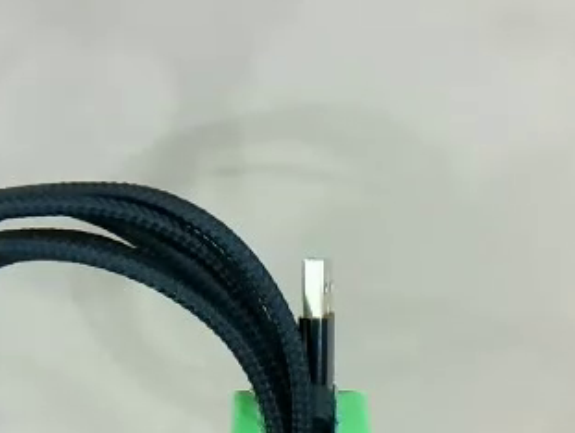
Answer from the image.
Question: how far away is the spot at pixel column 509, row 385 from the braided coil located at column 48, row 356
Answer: 0.208 m.

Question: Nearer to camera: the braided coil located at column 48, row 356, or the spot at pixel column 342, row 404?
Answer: The spot at pixel column 342, row 404.

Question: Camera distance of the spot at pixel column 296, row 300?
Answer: 0.274 m.

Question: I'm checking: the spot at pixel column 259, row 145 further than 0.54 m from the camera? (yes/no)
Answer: No.

